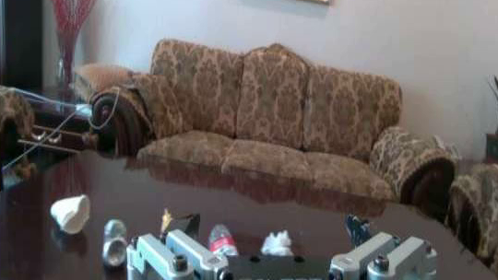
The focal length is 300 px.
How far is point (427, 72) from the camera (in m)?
2.650
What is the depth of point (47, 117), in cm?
199.4
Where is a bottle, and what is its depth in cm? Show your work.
Pixel: (221, 245)
Edges: (208, 240), (233, 240)
Apparent size = 233 - 208 = 25 px
Physical size ≈ 7.2 cm
Depth = focal length × physical size / apparent size = 300 × 7.2 / 25 = 86.4 cm
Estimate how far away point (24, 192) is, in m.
1.020
